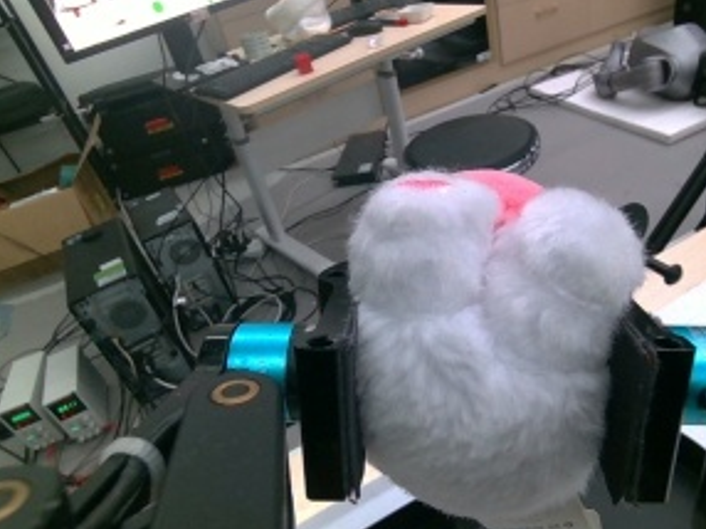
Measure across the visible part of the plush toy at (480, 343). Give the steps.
Physical span ≈ 3.9 cm
Opposite edges: (359, 314), (609, 375)
Span in the image = √((609 − 359)² + (375 − 314)²) = 257 px
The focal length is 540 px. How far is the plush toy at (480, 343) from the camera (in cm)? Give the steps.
Distance from the camera = focal length × physical span ÷ span in the image = 540 × 3.9 ÷ 257 = 8.2 cm
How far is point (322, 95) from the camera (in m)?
1.77
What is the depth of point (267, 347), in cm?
8.4
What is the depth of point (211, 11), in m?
1.38
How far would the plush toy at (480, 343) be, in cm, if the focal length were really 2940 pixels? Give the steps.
Distance from the camera = focal length × physical span ÷ span in the image = 2940 × 3.9 ÷ 257 = 44.6 cm
